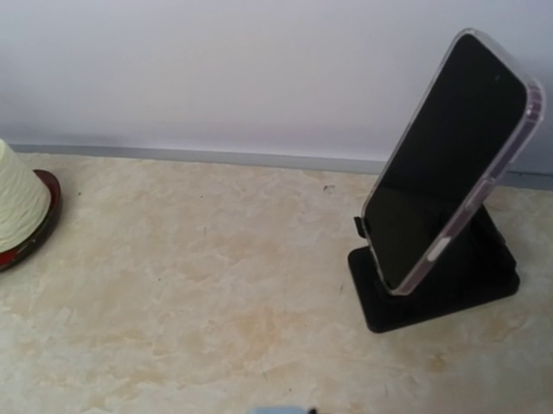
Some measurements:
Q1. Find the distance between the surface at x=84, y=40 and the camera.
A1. 16.8 inches

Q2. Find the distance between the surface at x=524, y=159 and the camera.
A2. 14.6 inches

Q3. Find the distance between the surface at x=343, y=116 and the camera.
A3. 15.7 inches

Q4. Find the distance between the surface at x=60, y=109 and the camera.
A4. 20.7 inches

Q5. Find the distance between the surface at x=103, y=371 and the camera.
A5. 12.6 inches

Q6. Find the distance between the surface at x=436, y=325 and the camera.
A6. 11.4 inches

